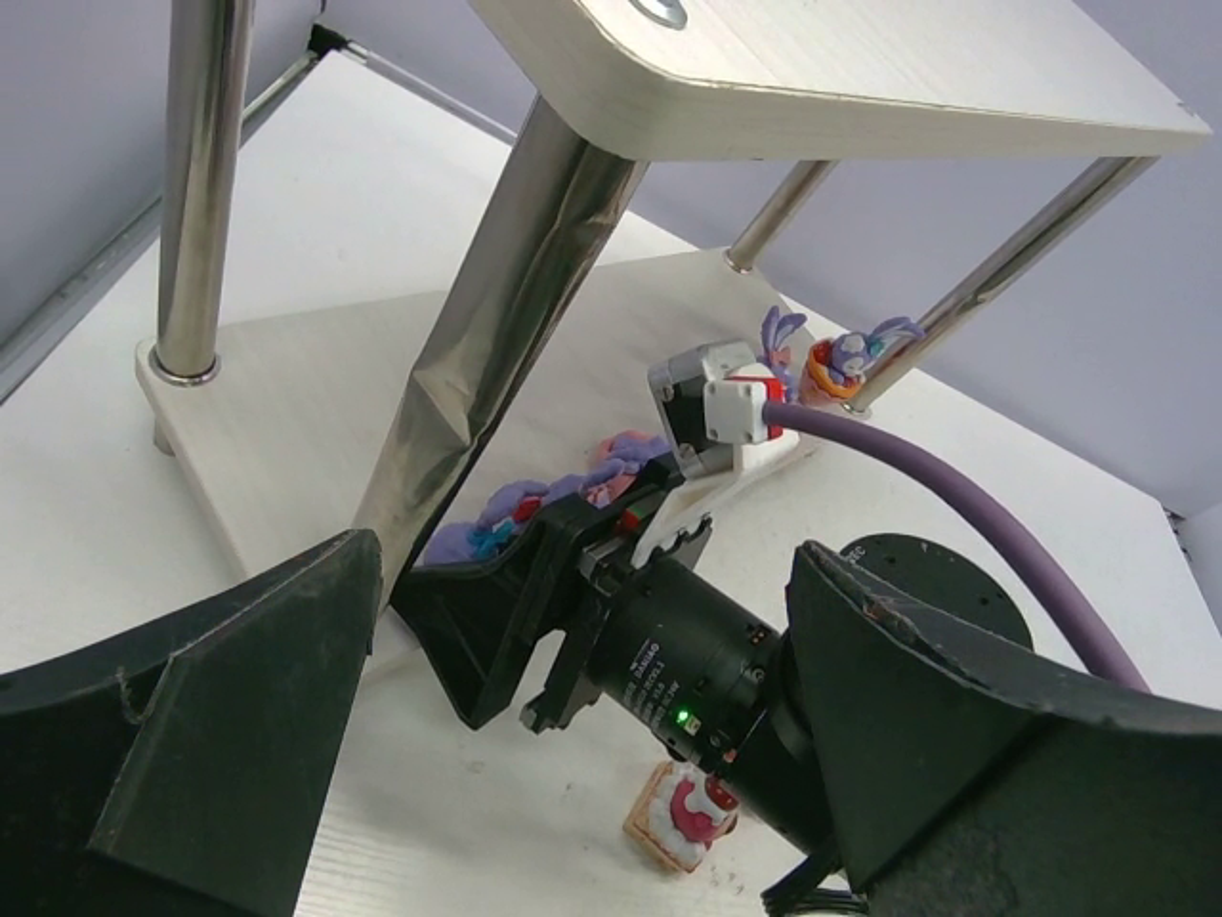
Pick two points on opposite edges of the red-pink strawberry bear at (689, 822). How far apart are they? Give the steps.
Physical span ≈ 4.9 cm
Edge pixels: (646, 784), (713, 844)
Apparent span = √((713 - 646)² + (844 - 784)²) = 90 px
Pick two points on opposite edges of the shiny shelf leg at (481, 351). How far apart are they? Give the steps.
Physical span ≈ 2.5 cm
Edge pixels: (432, 329), (528, 373)
Apparent span = √((528 - 432)² + (373 - 329)²) = 106 px
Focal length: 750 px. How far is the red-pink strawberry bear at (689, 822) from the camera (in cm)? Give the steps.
Distance = focal length · physical span / apparent span = 750 · 4.9 / 90 = 40.8 cm
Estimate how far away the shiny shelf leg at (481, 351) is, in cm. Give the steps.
Distance = focal length · physical span / apparent span = 750 · 2.5 / 106 = 17.7 cm
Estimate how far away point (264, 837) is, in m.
0.102
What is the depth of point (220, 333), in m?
0.383
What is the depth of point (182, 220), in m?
0.290
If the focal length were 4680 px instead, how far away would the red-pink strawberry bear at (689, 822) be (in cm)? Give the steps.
Distance = focal length · physical span / apparent span = 4680 · 4.9 / 90 = 254.8 cm
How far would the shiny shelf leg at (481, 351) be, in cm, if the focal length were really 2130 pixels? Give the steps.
Distance = focal length · physical span / apparent span = 2130 · 2.5 / 106 = 50.2 cm
